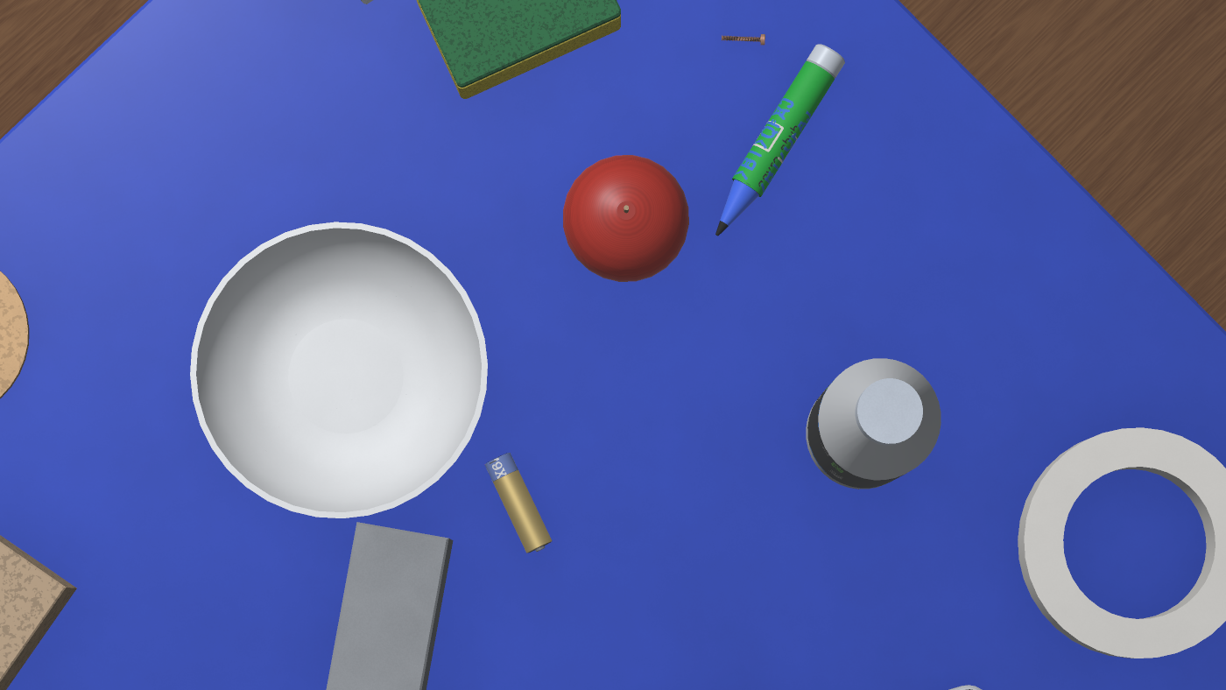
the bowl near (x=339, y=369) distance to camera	5.2 ft
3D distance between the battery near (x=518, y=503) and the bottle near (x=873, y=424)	0.7 ft
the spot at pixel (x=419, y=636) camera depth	5.0 ft
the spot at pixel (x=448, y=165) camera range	5.2 ft
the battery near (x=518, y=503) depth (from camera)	5.1 ft
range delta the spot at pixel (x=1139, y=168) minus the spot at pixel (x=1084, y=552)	2.6 ft
